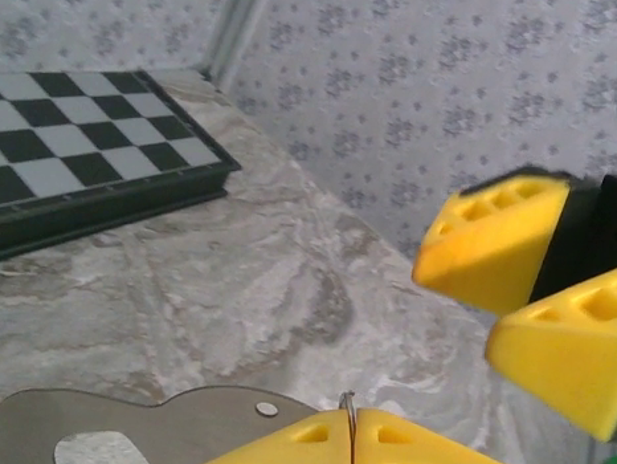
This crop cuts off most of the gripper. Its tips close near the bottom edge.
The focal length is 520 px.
Seen from the wrist camera, the chessboard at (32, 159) is offset from the fingertips by 26.1 centimetres to the left.
Measured along the approach axis, the fingertips are short of the chessboard by 34.2 centimetres.
